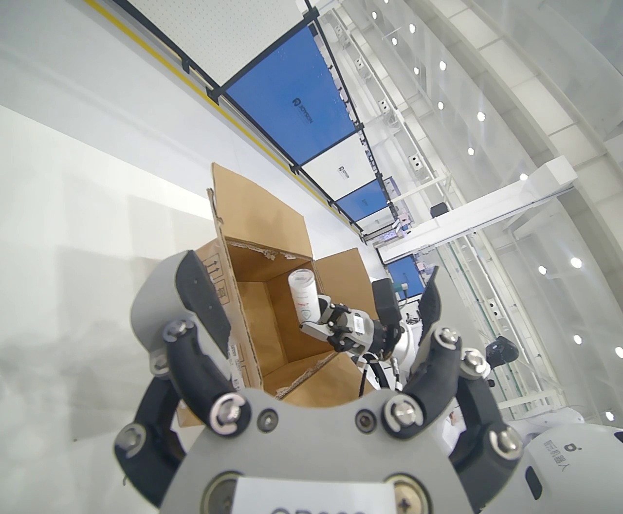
Q: Please report the distance between the lens and the point at (x=119, y=186).
[1] 0.8 metres
[2] 0.4 metres
A: [2]
Q: how far between the point at (x=175, y=54) and the point at (x=369, y=110)
[1] 2.5 metres
[2] 5.1 metres
A: [2]
Q: At what distance from the camera does the point at (x=218, y=93) appear?
[1] 2.1 metres
[2] 4.6 metres
A: [1]
Q: how far the point at (x=542, y=394) from the point at (x=541, y=51)
[1] 4.7 metres
[2] 7.2 metres
[3] 11.0 metres
A: [2]
Q: What depth would a depth sensor at the camera report for the point at (x=542, y=394)?
[1] 5.1 metres
[2] 3.4 metres
A: [1]
Q: What is the distance between the camera and the point at (x=175, y=54)?
[1] 1.8 metres
[2] 1.1 metres
A: [1]
Q: The point at (x=218, y=93) and the point at (x=166, y=112): distance?
[1] 0.8 metres
[2] 1.7 metres
A: [1]
